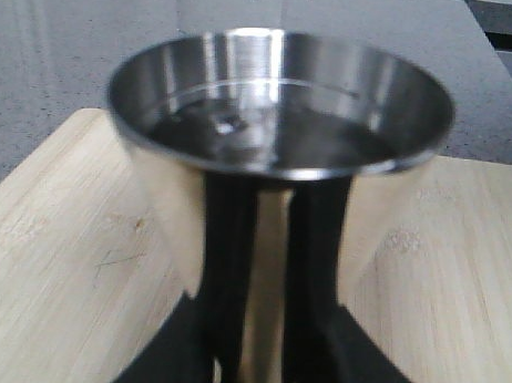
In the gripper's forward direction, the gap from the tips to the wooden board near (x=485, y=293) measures 9.1 cm.
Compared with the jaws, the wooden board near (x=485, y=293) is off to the right.
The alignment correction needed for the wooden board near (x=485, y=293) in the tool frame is 9.2 cm to the right and 5.4 cm down.
